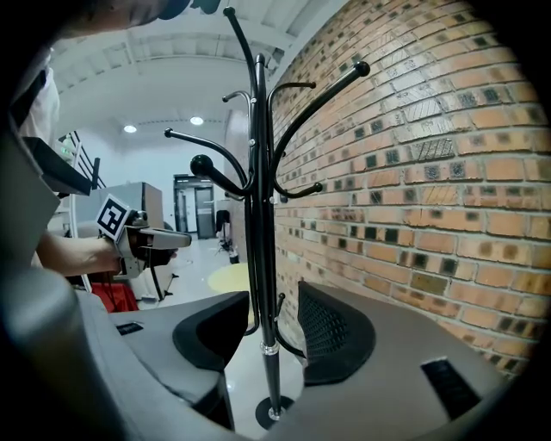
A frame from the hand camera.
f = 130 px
Prompt: Length of the straight line joining pixel (371, 139) and the rack pole located at (262, 215) (millimeters)? No need to be exact. Write "skip" for anything that's not in the picture.
Response: 479mm.

Prompt: Not the pixel distance, the real one: how far is pixel (281, 176) from pixel (284, 203) (millimeters)? No need to be exact.
Response: 213mm.

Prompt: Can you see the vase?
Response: Nope.

